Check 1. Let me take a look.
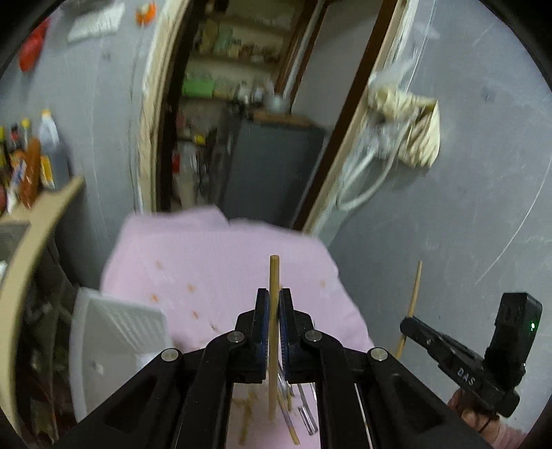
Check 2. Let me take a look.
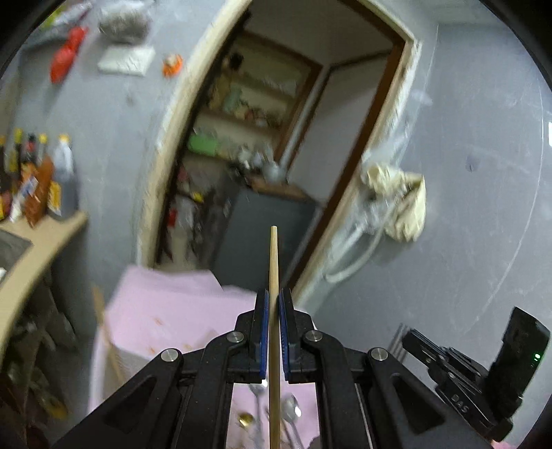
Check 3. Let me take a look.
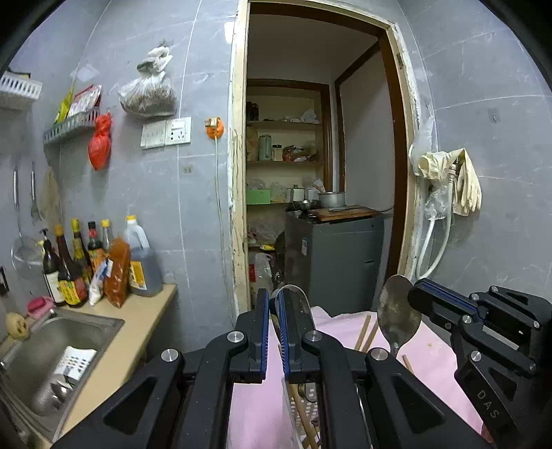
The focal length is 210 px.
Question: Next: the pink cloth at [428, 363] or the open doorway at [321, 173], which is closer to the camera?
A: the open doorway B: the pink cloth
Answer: B

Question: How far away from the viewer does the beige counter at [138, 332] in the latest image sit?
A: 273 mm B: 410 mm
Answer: B

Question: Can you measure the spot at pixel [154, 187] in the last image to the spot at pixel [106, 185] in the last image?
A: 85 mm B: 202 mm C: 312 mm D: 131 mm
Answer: B

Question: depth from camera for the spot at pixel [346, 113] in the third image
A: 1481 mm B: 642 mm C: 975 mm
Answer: A

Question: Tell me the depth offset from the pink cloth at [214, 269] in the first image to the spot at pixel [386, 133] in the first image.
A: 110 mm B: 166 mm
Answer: B

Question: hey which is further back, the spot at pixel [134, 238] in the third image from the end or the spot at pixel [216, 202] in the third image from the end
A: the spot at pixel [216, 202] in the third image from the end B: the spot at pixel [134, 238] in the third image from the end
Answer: A

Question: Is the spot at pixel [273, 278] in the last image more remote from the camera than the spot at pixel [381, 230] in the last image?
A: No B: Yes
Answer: B

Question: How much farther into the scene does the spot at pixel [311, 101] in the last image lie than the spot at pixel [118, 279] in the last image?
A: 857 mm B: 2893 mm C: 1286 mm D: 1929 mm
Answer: C

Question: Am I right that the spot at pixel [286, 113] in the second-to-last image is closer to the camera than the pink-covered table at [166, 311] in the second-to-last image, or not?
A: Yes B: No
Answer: B

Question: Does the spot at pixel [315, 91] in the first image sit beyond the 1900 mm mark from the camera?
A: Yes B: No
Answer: B

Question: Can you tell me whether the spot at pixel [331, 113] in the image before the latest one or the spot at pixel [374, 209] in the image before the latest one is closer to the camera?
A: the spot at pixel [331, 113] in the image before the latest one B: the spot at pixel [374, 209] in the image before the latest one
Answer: B

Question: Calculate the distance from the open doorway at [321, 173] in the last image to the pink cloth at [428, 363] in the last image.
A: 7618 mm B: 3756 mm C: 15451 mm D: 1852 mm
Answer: D

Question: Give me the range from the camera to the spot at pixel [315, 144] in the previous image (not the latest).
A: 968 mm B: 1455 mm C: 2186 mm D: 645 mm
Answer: B

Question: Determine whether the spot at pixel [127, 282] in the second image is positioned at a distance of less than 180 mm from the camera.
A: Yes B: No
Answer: B

